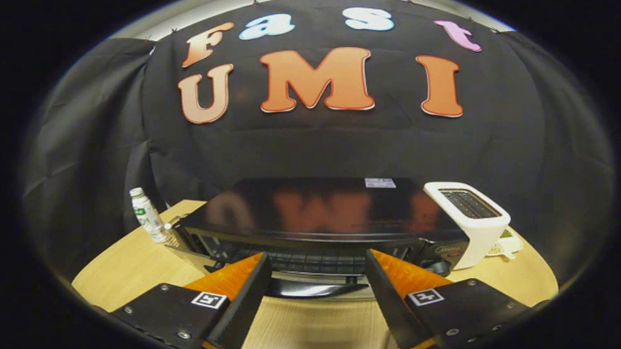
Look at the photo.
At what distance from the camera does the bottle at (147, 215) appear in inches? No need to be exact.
16
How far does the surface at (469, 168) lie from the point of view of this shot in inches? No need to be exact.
23
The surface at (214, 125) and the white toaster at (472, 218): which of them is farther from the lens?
surface at (214, 125)
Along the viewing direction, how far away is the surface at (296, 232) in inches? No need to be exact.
8
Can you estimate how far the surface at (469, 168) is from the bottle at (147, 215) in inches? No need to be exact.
41
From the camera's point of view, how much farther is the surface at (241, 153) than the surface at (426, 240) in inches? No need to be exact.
24
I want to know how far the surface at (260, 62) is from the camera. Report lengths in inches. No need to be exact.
25
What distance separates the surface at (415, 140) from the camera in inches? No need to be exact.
24
